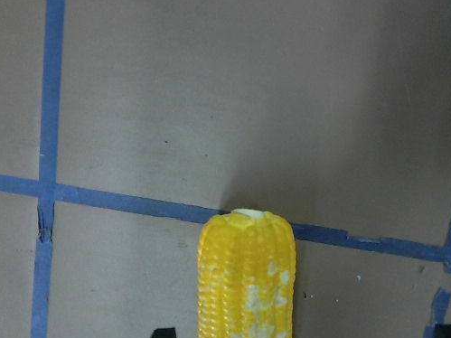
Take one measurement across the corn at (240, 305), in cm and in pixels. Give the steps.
True span ≈ 4.8 cm
Opposite edges: (198, 305), (292, 305)
Apparent span = 292 - 198 = 94 px
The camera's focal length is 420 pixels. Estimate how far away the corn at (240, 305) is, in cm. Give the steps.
Distance = focal length · true span / apparent span = 420 · 4.8 / 94 = 21.4 cm
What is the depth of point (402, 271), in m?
0.25
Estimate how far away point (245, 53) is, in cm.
22.4
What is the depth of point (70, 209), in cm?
24.4
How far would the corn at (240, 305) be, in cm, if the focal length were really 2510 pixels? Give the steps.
Distance = focal length · true span / apparent span = 2510 · 4.8 / 94 = 128.2 cm
